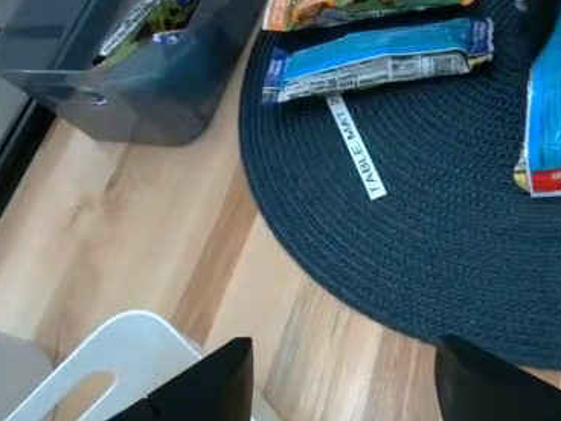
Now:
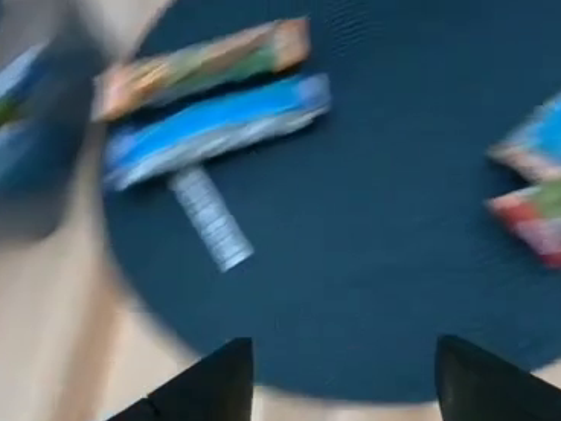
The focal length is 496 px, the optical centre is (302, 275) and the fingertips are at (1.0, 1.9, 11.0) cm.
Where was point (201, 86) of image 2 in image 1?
[371, 12]
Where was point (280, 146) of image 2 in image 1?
[439, 88]
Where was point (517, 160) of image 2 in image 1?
out of view
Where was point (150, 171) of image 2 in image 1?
[305, 91]
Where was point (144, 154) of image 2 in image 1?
[302, 74]
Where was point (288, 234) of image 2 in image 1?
[434, 177]
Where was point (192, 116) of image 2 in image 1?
[355, 43]
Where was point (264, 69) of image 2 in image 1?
[433, 5]
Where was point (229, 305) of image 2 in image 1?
[361, 237]
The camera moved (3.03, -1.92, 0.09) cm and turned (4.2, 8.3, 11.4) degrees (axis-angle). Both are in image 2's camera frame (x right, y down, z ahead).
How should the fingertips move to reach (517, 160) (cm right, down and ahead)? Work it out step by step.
Same point in image 1: out of view, so can't triangulate
Estimated depth ≈ 24.2 cm
Right of the camera = (x - centre x) × depth / focal length = (517 - 302) × 24.2 / 496 = 10.5 cm
Down from the camera = (y - centre y) × depth / focal length = (160 - 275) × 24.2 / 496 = -5.6 cm
From the fingertips = (right, down, depth) - fingertips = (10.5, -5.6, 24.2) - (1.0, 1.9, 11.0) = (9.5, -7.5, 13.2) cm
Would closing now pinch that exact spot? no
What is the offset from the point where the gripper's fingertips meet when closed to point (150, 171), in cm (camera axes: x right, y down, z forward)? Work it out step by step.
Same point in image 1: (305, 91)
Lens distortion: small
With the camera's turn undone = (305, 91) rotated by (-4.2, -8.3, -11.4) degrees = (201, 139)
Disparity in x = 201 - 150 = 51 px
Pixels from centre = 201 - 302 = -101 px
Depth = (focal length × move right - pixels from centre × move ahead) / disparity = (496 × 3.03 - (-101) × 0.09) / 51 = (1502.88 - (-9.09)) / 51 = 1511.97 / 51 = 29.6 cm
Right of the camera = (x - centre x) × depth / focal length = (150 - 302) × 29.6 / 496 = -9.1 cm
Down from the camera = (y - centre y) × depth / focal length = (171 - 275) × 29.6 / 496 = -6.2 cm
From the fingertips = (right, down, depth) - fingertips = (-9.1, -6.2, 29.6) - (1.0, 1.9, 11.0) = (-10.1, -8.1, 18.6) cm
Would closing now pinch that exact spot? no
